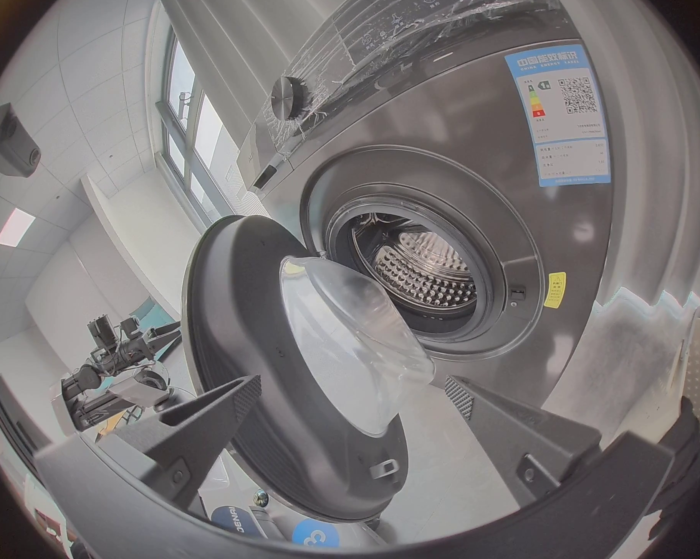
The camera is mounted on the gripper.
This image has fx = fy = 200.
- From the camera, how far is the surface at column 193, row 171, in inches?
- 75.2 inches
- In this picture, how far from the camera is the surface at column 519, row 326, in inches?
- 9.0 inches
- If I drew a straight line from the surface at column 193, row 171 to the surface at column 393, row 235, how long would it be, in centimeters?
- 272.4 centimeters
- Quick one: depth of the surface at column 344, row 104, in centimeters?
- 16.9 centimeters
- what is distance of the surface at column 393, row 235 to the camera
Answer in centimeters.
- 64.7 centimeters
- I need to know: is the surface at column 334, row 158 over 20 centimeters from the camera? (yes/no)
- yes
